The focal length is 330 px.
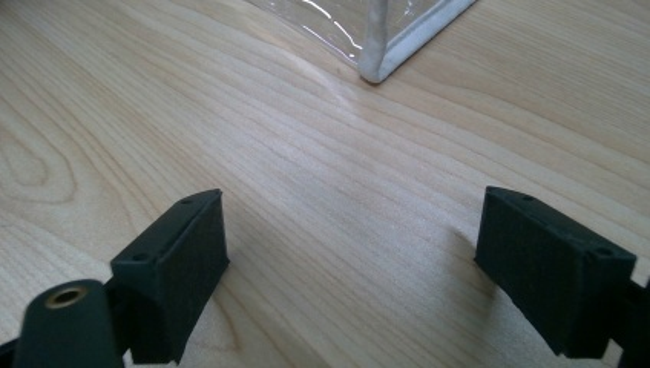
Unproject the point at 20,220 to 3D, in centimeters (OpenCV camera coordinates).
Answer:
(-10.0, 1.2, 10.9)

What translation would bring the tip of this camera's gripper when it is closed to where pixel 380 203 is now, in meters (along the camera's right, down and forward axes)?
(0.010, -0.002, 0.000)

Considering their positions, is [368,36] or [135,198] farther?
[368,36]

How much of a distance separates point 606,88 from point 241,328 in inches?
6.68

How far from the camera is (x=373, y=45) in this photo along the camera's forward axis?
0.437 feet

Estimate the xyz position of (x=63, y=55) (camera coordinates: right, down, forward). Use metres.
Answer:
(-0.116, -0.057, 0.147)

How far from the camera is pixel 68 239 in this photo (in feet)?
0.35

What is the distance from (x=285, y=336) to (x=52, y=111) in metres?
0.13

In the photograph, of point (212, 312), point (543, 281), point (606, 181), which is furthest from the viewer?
point (606, 181)

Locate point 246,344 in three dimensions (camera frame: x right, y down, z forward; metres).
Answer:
(-0.021, 0.044, 0.091)

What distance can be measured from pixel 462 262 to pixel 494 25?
4.78 inches

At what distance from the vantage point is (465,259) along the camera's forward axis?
0.338 ft

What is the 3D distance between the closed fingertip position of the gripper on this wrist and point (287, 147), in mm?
33

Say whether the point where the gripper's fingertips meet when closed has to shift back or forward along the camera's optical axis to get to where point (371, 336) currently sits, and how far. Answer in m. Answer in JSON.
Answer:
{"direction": "back", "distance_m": 0.020}

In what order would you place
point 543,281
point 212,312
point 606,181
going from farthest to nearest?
point 606,181
point 212,312
point 543,281

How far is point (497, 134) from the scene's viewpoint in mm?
127

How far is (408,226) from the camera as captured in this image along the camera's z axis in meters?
0.11

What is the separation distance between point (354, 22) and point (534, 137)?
94 mm

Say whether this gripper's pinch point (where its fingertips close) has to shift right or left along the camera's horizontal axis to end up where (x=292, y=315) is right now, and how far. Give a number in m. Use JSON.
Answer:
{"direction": "left", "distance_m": 0.018}

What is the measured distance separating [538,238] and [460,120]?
7.2cm

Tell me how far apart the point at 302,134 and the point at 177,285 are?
0.08 m

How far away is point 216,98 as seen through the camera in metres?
0.14

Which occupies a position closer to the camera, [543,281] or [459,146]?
[543,281]

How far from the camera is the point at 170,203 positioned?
0.368 ft

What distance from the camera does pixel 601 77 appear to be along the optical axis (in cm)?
14.2

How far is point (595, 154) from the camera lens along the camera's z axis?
4.82 inches
